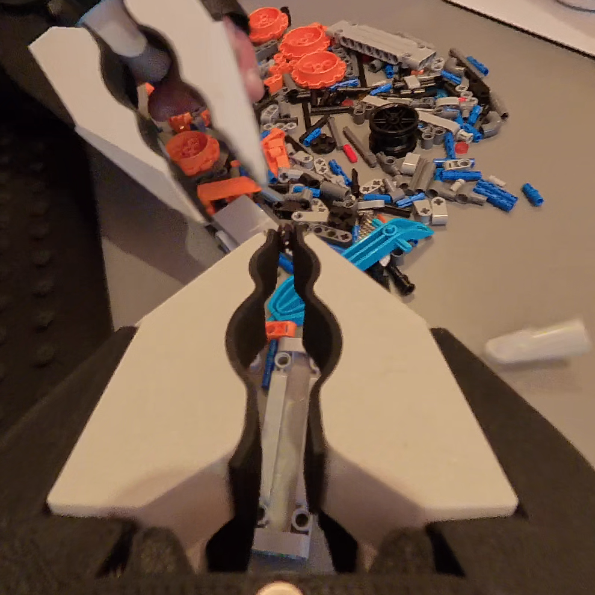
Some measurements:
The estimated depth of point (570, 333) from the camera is 0.21 metres.
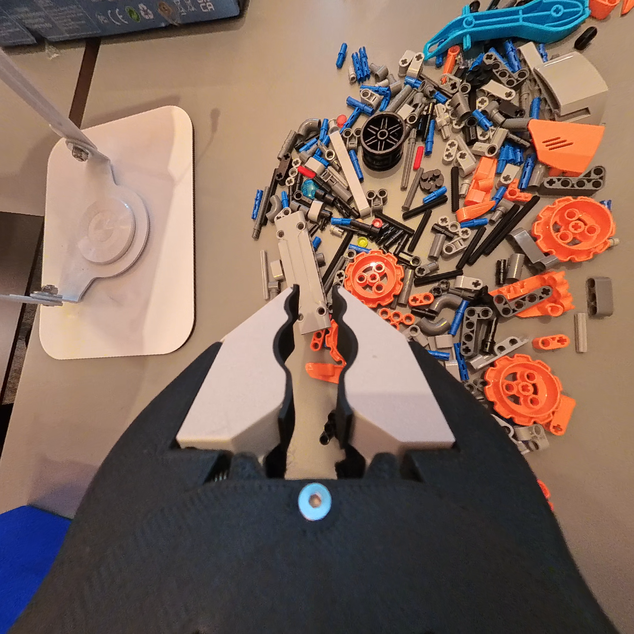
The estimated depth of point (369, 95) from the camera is 0.20 metres.
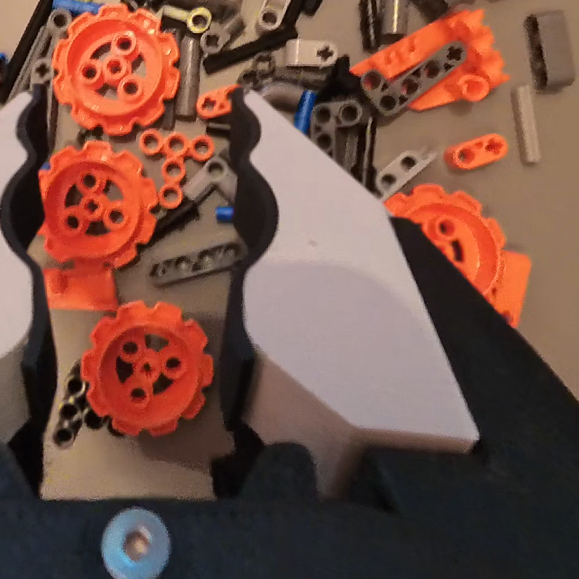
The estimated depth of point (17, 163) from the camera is 0.09 metres.
